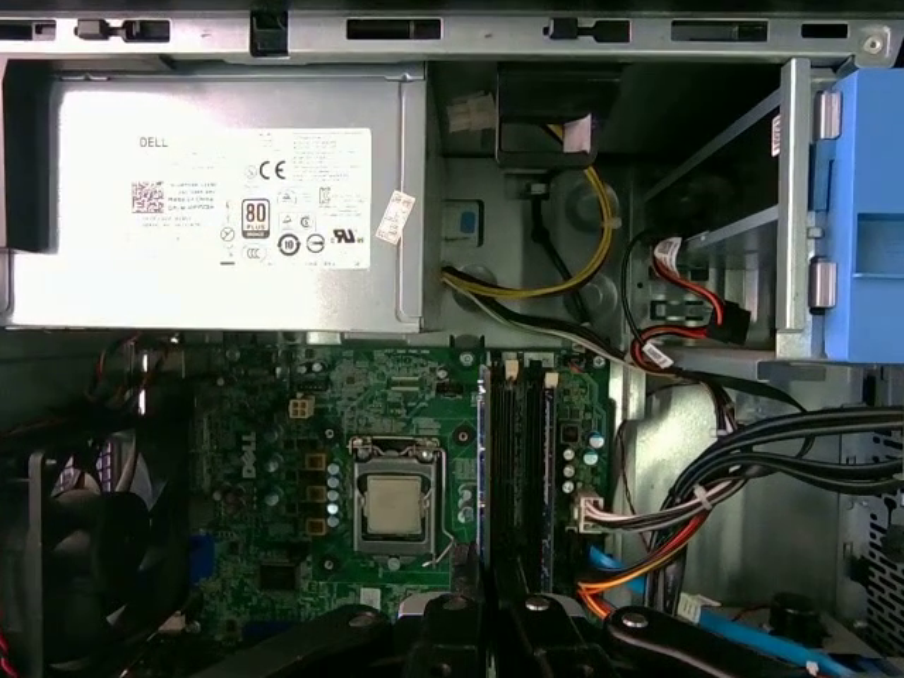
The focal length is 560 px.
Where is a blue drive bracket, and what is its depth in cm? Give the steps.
Position in the image: (865, 219)
Edge pixels: (858, 71), (858, 362)
Size in pixels = 362 - 71 = 291 px
Physical size ≈ 8.0 cm
Depth = focal length × physical size / size in pixels = 560 × 8.0 / 291 = 15.4 cm
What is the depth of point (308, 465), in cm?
30.8
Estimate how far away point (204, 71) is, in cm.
16.8
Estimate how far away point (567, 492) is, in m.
0.300
